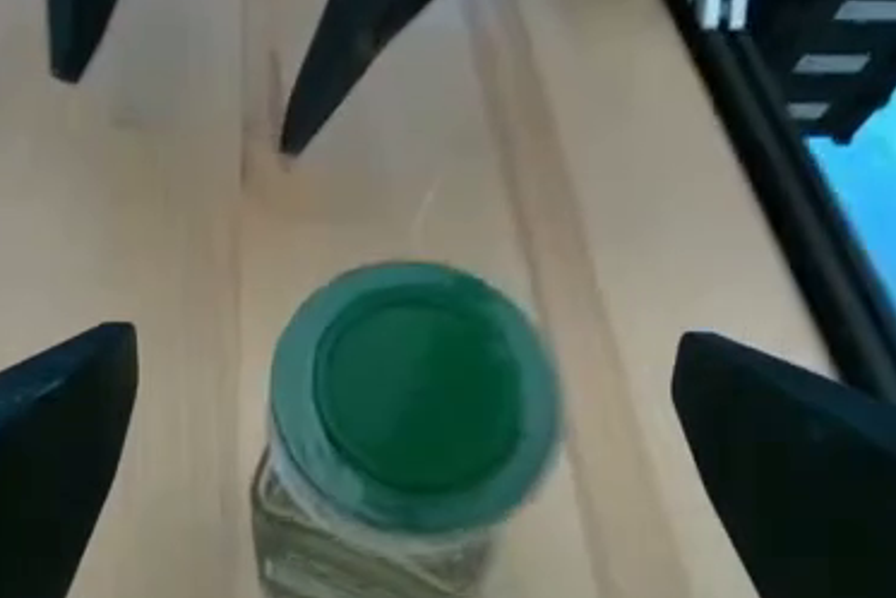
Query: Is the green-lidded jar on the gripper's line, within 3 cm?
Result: yes
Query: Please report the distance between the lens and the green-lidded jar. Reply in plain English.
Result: Roughly 11.6 cm from the viewpoint.
